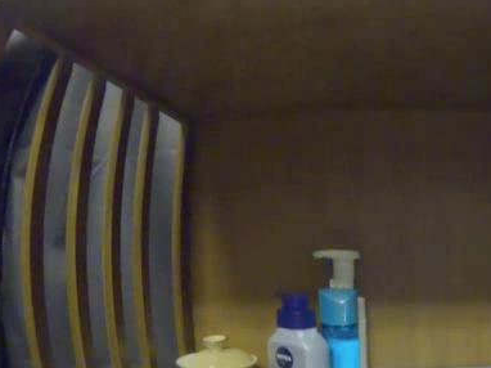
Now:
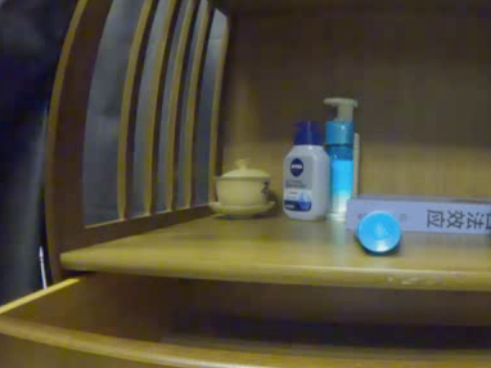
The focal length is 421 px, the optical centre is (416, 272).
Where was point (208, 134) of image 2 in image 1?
[169, 292]
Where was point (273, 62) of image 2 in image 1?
[243, 187]
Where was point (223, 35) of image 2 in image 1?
[175, 152]
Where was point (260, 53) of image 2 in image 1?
[226, 174]
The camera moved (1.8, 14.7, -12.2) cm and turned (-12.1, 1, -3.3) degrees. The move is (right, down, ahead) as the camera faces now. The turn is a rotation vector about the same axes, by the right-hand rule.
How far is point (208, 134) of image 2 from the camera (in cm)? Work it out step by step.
In image 1: (169, 292)
Lens distortion: too large to triangulate
Depth ≈ 51.8 cm
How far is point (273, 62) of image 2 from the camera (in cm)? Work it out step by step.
In image 1: (243, 187)
Lens distortion: too large to triangulate
Depth ≈ 53.0 cm
